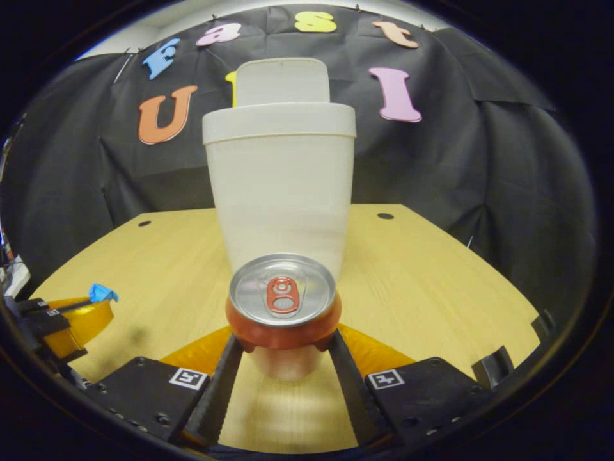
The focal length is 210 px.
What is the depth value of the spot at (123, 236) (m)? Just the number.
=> 0.489
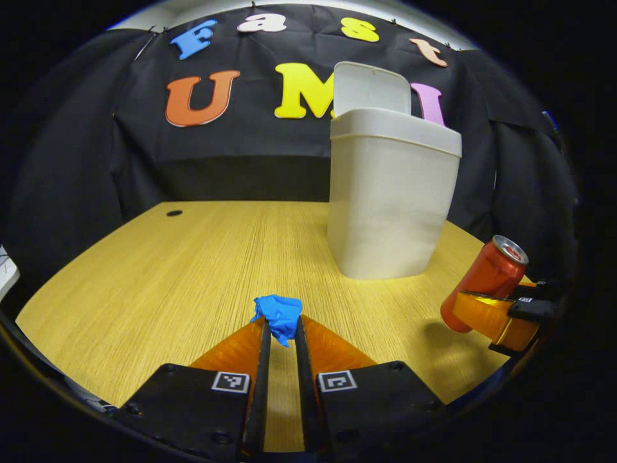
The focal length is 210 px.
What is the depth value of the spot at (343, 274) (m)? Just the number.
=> 0.329
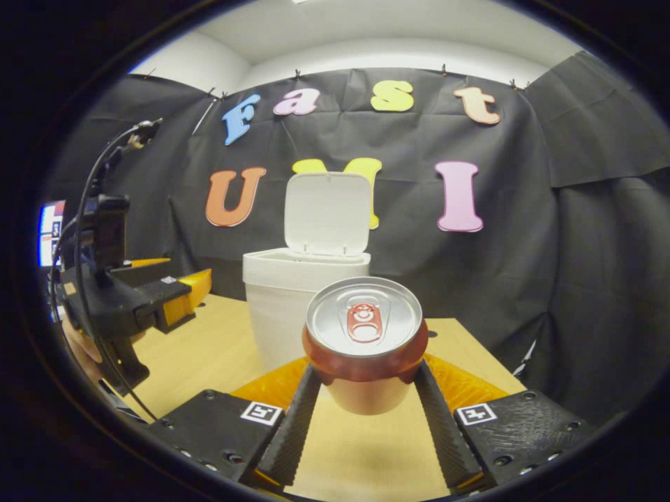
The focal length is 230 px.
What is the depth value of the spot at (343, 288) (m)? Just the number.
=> 0.114
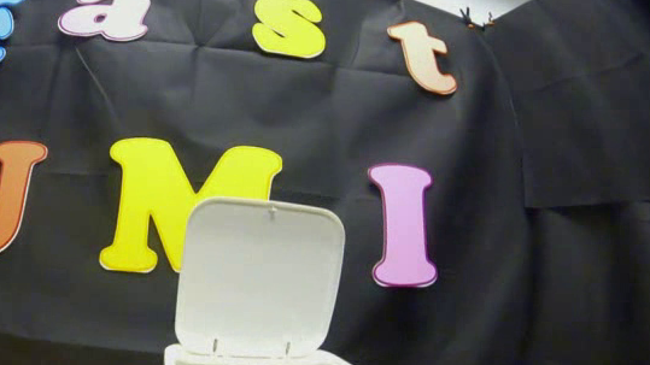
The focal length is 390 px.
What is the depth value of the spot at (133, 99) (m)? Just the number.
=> 0.727
